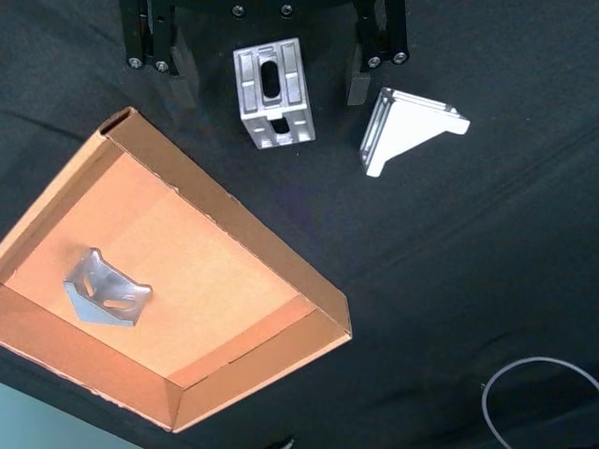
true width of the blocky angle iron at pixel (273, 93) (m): 0.034
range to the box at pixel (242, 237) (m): 0.220
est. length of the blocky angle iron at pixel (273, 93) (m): 0.053
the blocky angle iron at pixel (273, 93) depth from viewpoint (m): 0.188
